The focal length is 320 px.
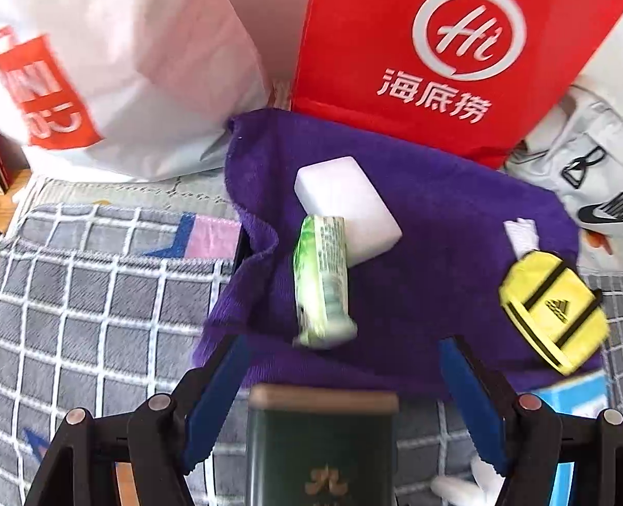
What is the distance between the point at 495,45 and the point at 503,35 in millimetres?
11

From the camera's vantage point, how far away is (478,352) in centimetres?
22.6

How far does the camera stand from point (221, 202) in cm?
25.0

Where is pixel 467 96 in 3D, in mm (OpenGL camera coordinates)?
(124, 129, -214)

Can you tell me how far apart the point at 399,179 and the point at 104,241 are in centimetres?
26.1

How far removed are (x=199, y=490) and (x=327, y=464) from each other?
0.340 feet

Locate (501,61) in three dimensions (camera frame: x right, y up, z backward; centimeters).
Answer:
(13.9, 14.7, -17.6)

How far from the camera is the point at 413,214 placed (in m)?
0.27

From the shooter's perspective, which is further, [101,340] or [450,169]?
[450,169]

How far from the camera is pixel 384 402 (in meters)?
0.15

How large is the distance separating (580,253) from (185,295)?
458 mm

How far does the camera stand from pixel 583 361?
0.608ft

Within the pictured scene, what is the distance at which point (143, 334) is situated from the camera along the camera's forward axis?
0.646 ft

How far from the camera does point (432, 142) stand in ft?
0.87

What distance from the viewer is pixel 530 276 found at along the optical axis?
231mm

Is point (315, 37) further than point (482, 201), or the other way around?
point (482, 201)

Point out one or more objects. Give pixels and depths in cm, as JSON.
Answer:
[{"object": "red paper bag", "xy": [453, 37], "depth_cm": 16.8}, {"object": "green tissue pack", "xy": [324, 282], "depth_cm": 17.5}, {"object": "white sponge block", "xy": [345, 207], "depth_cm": 22.7}, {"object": "purple towel", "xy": [443, 253], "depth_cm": 26.1}, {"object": "grey checked cloth", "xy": [92, 300], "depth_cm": 19.8}, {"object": "dark green tin", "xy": [322, 465], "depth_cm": 13.0}]

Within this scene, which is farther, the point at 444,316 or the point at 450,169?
the point at 450,169
